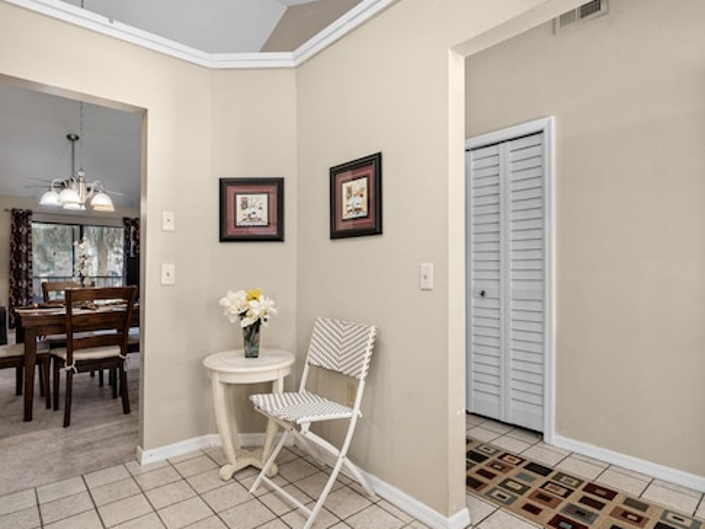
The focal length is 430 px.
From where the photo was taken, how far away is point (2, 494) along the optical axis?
7.05 feet

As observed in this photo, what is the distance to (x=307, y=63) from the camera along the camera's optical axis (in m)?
2.70

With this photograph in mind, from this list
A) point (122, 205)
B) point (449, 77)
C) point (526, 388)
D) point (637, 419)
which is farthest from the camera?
point (122, 205)

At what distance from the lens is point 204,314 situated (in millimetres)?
2718

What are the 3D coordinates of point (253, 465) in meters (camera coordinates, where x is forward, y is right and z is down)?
(2.41, -0.56, 1.15)

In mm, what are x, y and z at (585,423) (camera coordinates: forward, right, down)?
(2604, 1420, 975)

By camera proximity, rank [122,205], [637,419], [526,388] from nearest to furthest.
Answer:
[637,419] → [526,388] → [122,205]

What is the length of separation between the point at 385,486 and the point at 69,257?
892 cm

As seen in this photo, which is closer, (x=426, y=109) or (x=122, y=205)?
(x=426, y=109)

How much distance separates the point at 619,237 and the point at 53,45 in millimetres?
3239

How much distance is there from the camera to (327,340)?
2.36 meters

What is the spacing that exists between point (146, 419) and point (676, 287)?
306 centimetres

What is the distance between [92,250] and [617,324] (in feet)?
30.8

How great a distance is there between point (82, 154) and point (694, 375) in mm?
8111

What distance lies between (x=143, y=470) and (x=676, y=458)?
2.93m

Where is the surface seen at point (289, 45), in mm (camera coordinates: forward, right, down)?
(3737, -538, -1874)

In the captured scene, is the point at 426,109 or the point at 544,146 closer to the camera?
the point at 426,109

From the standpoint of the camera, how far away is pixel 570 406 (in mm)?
2676

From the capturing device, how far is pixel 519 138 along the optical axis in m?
2.95

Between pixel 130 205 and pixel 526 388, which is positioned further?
pixel 130 205

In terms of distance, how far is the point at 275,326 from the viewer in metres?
2.78

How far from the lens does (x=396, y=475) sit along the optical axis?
2096 mm

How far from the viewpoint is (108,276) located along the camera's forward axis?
8959 millimetres
